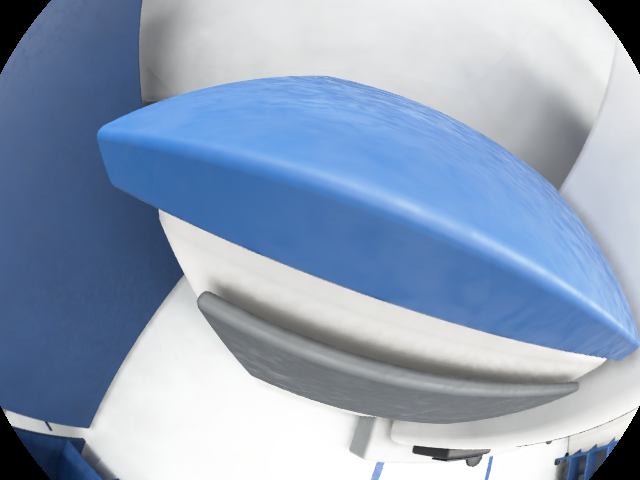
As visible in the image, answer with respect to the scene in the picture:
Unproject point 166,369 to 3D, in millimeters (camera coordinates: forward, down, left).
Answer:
(1131, 966, 1145)

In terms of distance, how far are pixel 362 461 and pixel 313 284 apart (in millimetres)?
1714

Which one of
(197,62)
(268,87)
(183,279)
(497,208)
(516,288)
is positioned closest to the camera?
(516,288)

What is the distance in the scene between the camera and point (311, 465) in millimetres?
884

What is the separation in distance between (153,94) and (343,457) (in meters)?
3.04

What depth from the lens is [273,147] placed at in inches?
3.58

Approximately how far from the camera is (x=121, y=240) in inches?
36.84

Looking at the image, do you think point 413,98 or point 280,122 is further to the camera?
point 413,98

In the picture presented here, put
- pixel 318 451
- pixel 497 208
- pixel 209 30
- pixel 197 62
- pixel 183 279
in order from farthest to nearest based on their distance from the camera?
pixel 183 279
pixel 318 451
pixel 197 62
pixel 209 30
pixel 497 208

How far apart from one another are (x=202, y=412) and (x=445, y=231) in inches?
68.26

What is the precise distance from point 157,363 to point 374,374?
1794 mm

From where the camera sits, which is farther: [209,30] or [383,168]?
[209,30]

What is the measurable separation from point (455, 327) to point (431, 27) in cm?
110.3

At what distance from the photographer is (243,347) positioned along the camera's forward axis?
10.05 inches

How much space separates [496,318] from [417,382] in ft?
0.42

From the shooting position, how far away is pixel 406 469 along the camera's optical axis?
2.824 ft

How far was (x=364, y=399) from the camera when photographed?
0.943 feet

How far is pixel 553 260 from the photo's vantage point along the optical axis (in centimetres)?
7.9

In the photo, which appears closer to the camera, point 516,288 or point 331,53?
point 516,288

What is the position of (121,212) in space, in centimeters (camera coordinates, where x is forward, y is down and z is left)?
(88.6, -16.0, 115.8)

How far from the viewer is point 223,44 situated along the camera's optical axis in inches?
30.94

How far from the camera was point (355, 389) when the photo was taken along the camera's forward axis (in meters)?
0.24

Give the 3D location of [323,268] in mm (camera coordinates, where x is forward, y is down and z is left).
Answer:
(116, 15, -2)
